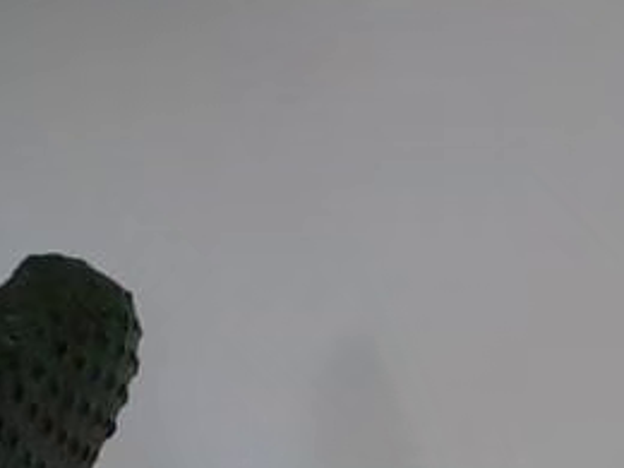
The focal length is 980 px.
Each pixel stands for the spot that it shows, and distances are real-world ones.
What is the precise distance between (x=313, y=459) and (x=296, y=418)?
0.01 meters

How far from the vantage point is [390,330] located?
0.26 meters

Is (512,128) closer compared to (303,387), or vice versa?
(303,387)

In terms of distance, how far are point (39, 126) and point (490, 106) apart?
186mm

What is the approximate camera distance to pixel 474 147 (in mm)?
325

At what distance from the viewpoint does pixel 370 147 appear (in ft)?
1.11

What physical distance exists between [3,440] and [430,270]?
0.21m

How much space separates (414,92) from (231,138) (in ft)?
0.23

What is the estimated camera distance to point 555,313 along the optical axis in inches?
9.83

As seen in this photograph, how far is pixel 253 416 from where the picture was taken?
241 mm

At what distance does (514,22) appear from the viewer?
0.40m

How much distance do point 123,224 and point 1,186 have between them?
0.07 m

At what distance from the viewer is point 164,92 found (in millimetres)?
408

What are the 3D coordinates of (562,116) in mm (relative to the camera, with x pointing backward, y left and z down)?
(-330, -88, -41)

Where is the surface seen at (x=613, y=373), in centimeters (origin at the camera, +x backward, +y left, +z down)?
(-22.8, -7.3, 3.4)

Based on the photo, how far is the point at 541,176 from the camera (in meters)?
0.30

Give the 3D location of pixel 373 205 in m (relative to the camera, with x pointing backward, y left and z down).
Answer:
(-0.307, -0.020, -0.009)

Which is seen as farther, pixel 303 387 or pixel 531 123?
pixel 531 123

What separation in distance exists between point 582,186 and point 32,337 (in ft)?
0.79

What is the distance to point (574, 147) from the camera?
1.026ft
